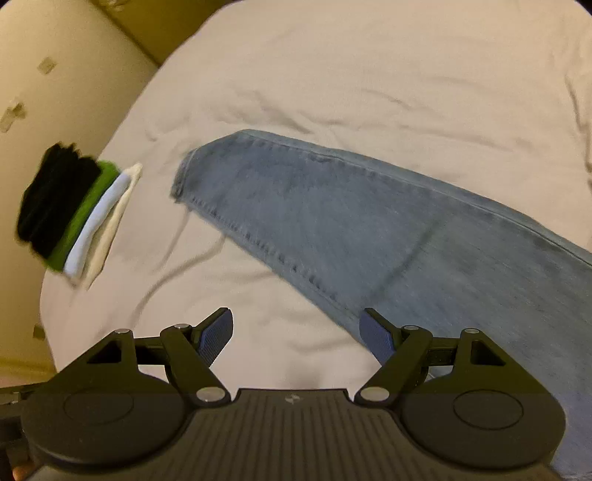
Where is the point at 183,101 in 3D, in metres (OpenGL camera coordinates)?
(-0.257, 0.346, -0.530)

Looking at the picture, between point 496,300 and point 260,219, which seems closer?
point 496,300

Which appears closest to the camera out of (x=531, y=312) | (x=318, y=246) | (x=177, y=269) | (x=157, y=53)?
(x=531, y=312)

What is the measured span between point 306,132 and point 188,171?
0.20m

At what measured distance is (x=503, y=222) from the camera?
0.23m

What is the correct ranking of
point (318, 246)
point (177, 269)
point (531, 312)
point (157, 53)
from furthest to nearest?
1. point (157, 53)
2. point (177, 269)
3. point (318, 246)
4. point (531, 312)

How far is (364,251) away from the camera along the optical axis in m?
0.29

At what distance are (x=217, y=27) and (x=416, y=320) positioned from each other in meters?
1.03

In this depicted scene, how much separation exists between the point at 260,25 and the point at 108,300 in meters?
0.76

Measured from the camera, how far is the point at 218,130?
0.46 meters

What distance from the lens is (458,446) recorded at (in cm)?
3.5

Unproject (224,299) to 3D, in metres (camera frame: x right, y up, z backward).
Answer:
(-0.089, -0.055, -0.335)

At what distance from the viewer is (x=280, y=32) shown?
515 mm

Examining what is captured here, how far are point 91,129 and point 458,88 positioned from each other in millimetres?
1756

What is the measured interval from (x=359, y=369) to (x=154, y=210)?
1.398 feet

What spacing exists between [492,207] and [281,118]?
334 mm

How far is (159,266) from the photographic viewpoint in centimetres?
40.2

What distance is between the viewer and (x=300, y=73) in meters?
0.43

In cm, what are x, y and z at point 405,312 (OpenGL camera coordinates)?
(10.5, -5.5, -25.5)

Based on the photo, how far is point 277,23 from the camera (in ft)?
1.78

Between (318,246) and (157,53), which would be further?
(157,53)

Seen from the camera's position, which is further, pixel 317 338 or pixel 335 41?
pixel 335 41

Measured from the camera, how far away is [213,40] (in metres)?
0.65
